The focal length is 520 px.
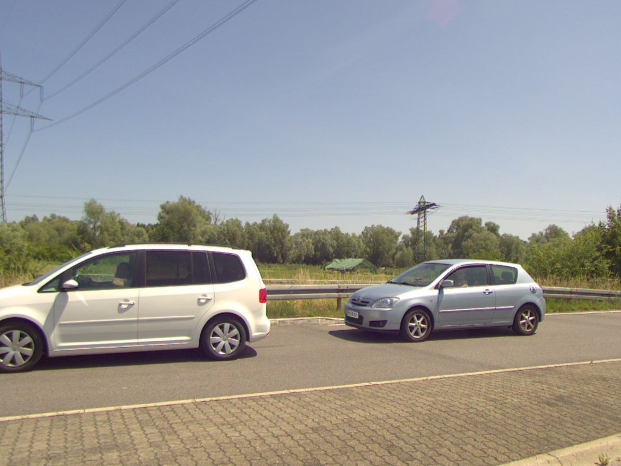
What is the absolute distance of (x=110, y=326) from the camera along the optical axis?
269 inches

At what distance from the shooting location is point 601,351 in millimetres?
8392

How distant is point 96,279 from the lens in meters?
7.06

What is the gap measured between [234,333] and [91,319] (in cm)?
193

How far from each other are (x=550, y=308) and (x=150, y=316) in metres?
11.5

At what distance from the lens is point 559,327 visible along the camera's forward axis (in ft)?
35.7

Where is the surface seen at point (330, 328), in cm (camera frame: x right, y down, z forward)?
(38, 180, 1017)

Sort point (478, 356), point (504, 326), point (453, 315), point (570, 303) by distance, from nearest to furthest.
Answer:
point (478, 356) < point (453, 315) < point (504, 326) < point (570, 303)

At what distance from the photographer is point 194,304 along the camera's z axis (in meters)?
7.24

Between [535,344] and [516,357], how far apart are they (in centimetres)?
135

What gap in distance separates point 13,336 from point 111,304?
119cm

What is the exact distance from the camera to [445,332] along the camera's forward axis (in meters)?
9.97

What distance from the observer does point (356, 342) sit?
351 inches

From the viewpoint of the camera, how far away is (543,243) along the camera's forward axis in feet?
91.9

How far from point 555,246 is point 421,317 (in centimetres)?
2042

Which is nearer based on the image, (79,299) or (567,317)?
(79,299)

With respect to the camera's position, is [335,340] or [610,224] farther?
[610,224]

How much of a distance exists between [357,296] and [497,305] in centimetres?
277

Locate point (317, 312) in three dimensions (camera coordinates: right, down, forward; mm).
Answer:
(144, 1702, 11575)

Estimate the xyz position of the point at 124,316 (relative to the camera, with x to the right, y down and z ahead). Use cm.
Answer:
(-247, 106, 686)

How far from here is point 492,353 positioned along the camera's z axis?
7972 mm

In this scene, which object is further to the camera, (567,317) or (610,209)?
(610,209)

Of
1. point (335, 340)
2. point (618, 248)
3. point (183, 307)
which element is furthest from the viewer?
point (618, 248)
